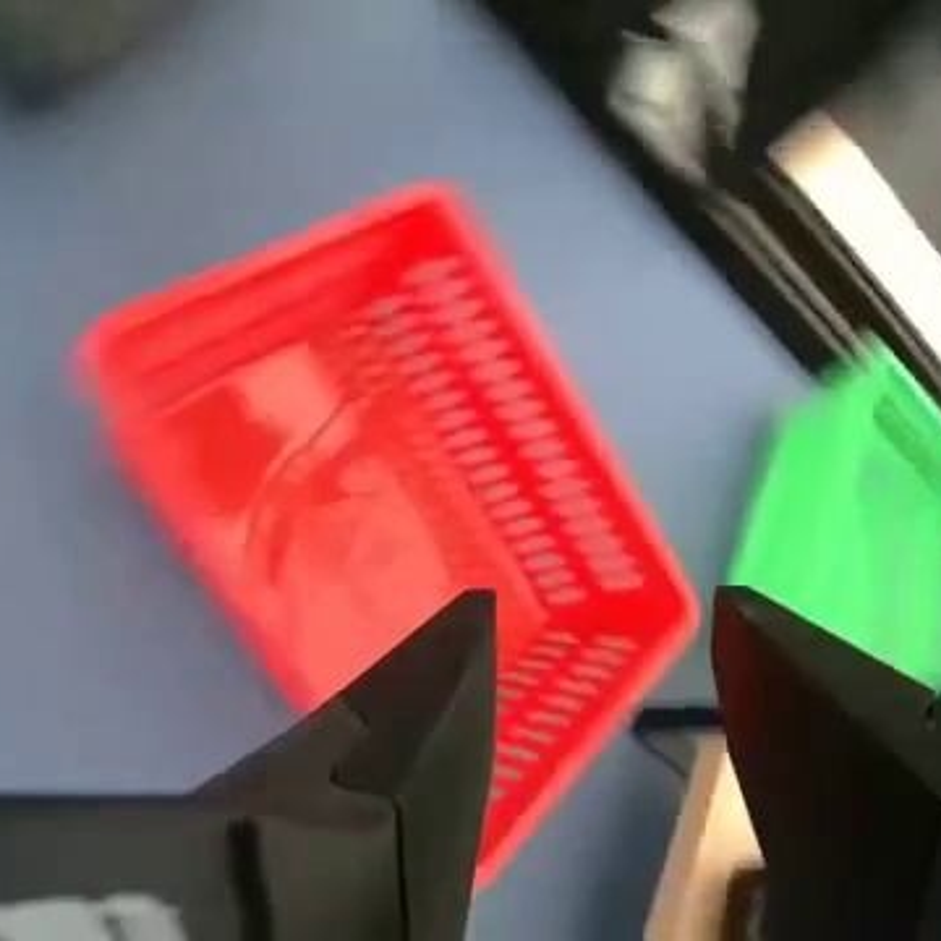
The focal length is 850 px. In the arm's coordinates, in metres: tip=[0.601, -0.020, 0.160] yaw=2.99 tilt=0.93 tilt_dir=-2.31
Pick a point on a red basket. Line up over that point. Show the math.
Red basket: at (364, 448)
Spot straight below the gripper: (217, 718)
Offset right in the picture ≈ 0.030 m
Offset up in the picture ≈ 0.080 m
Picture right, in the arm's axes = (cos(yaw), sin(yaw)) = (cos(2.99), sin(2.99)) = (-0.989, 0.151)
Picture up, in the arm's axes = (-sin(yaw), cos(yaw)) = (-0.151, -0.989)
Move = offset right × picture right + offset up × picture up = 0.030 × (-0.989, 0.151) + 0.080 × (-0.151, -0.989) = (-0.042, -0.075) m
New position = tip + move = (0.601, -0.020) + (-0.042, -0.075) = (0.559, -0.095) m
Length of the move = √((-0.042)² + (-0.075)²) = 0.086 m
Lined up before the move (within 0.02 m)? 0.086 ≥ 0.02, so no
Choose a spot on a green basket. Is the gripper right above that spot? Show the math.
Green basket: at (874, 526)
Spot straight below the gripper: (217, 718)
Offset right in the picture ≈ 0.311 m
Offset up in the picture ≈ 0.112 m
Picture right, in the arm's axes = (cos(yaw), sin(yaw)) = (cos(2.99), sin(2.99)) = (-0.989, 0.151)
Picture up, in the arm's axes = (-sin(yaw), cos(yaw)) = (-0.151, -0.989)
Move = offset right × picture right + offset up × picture up = 0.311 × (-0.989, 0.151) + 0.112 × (-0.151, -0.989) = (-0.324, -0.064) m
New position = tip + move = (0.601, -0.020) + (-0.324, -0.064) = (0.277, -0.084) m
Length of the move = √((-0.324)² + (-0.064)²) = 0.330 m
Lined up (within 0.02 m)? 0.330 ≥ 0.02, so no
